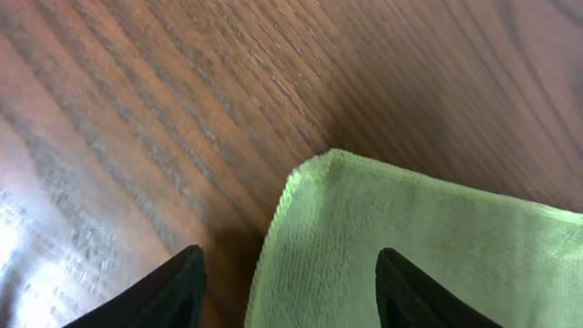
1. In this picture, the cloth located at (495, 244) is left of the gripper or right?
right
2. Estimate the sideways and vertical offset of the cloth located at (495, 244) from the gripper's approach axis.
103 mm to the right, then 27 mm down
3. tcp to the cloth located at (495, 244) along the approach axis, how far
about 45 mm
